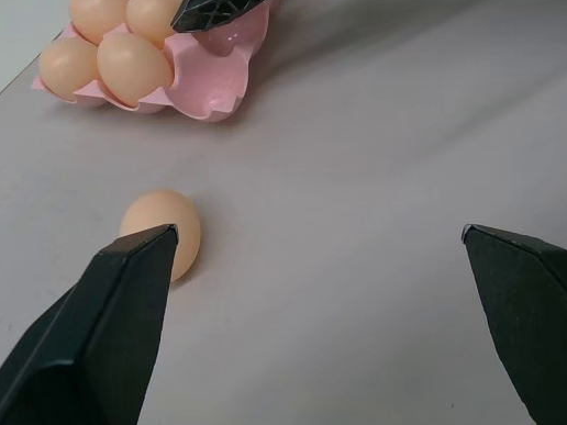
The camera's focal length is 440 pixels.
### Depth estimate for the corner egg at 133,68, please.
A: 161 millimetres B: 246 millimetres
B

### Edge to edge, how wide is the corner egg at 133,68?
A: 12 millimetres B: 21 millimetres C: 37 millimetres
C

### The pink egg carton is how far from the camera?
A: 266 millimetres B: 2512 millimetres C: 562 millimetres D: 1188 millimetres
A

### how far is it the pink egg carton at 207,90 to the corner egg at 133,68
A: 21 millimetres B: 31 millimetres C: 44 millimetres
C

